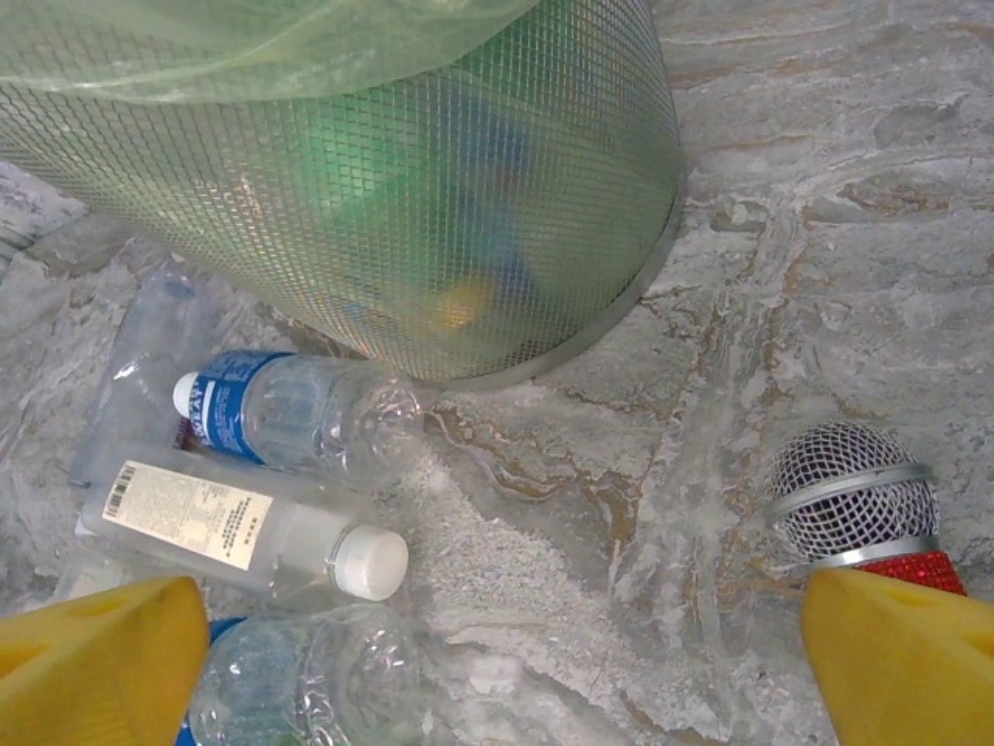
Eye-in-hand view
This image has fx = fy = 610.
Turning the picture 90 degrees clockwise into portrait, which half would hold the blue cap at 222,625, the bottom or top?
Top.

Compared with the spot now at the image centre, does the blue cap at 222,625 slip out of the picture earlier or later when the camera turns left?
Later.

